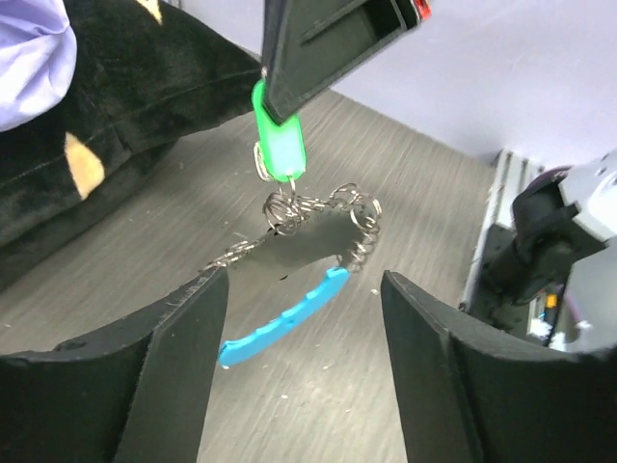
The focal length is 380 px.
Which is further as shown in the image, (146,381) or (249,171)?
(249,171)

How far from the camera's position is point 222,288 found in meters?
0.139

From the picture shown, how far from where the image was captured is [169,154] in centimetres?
51.0

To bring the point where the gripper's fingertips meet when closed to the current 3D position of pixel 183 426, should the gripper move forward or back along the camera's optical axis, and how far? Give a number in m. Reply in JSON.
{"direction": "back", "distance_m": 0.052}

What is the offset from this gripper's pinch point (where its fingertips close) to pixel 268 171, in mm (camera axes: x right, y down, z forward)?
(-17, -46, 31)

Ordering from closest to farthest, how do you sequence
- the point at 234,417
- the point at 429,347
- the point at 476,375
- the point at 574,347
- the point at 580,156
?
the point at 476,375
the point at 429,347
the point at 234,417
the point at 574,347
the point at 580,156

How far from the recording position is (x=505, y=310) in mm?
447

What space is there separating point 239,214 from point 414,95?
0.427 metres

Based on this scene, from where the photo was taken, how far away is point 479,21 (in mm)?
576

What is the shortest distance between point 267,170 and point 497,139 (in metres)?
0.638

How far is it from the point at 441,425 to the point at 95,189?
371 millimetres

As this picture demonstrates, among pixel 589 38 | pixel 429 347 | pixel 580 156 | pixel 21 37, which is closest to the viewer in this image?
pixel 429 347

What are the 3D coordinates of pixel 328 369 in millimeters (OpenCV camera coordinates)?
(19, 135, 373)

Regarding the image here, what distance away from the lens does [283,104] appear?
0.559 feet

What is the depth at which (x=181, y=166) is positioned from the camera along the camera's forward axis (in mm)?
502

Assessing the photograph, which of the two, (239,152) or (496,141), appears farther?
(496,141)

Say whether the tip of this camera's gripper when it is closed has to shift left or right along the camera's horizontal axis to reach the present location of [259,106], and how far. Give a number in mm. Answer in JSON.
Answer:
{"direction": "left", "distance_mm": 20}

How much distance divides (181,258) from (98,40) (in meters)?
0.219

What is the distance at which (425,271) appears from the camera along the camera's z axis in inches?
18.73

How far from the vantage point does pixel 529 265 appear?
403 millimetres

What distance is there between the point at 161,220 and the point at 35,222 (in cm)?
14.9

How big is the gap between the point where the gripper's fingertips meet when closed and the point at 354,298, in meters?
0.291

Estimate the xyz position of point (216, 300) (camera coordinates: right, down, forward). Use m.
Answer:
(-0.032, 0.023, 0.130)

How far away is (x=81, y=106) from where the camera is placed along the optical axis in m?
0.320

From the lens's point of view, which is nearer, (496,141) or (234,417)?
(234,417)

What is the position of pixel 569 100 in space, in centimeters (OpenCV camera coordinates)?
(41.3, -21.0, 59.3)

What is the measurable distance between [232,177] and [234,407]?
29.2 centimetres
